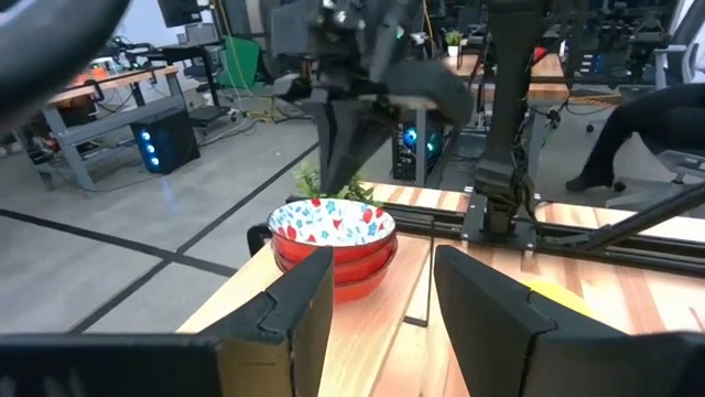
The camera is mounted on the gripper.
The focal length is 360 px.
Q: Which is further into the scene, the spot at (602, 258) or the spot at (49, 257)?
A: Depth comparison of the spot at (602, 258) and the spot at (49, 257): the farther is the spot at (49, 257).
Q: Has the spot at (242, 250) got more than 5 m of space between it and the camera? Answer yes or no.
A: no
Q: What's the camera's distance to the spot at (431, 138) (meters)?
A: In camera coordinates, the spot at (431, 138) has a depth of 2.46 m.
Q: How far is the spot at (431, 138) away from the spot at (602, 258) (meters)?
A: Measured in 3D, the distance from the spot at (431, 138) to the spot at (602, 258) is 1.95 m.
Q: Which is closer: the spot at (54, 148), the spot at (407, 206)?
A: For the spot at (54, 148) versus the spot at (407, 206), closer to the camera is the spot at (407, 206).
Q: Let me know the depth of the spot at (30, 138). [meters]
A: The camera is separated from the spot at (30, 138) by 2.98 m.
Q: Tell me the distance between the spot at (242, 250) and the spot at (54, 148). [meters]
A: The 3D distance between the spot at (242, 250) and the spot at (54, 148) comes to 2.17 m.
